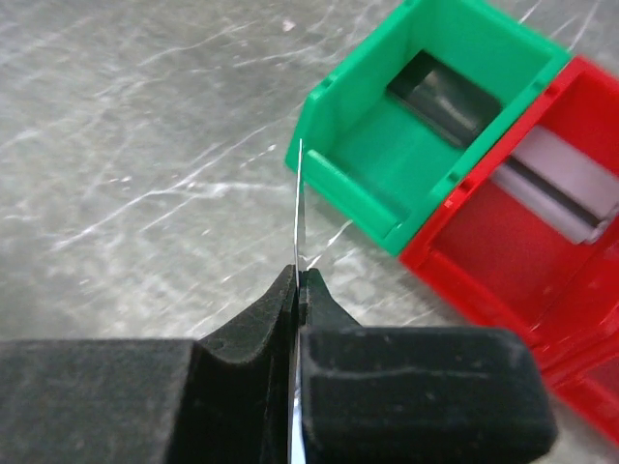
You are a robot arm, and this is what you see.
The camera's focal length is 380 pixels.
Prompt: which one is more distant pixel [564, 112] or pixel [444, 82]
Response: Pixel [444, 82].

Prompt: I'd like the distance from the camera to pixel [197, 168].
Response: 35.8 cm.

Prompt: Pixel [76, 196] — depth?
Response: 36.6 cm.

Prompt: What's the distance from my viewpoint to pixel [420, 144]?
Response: 33.5 cm.

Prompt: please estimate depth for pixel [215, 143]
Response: 36.2 cm.

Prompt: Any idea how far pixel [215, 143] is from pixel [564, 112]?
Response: 29.4 cm.

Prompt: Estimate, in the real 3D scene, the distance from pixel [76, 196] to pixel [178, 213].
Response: 10.9 cm.

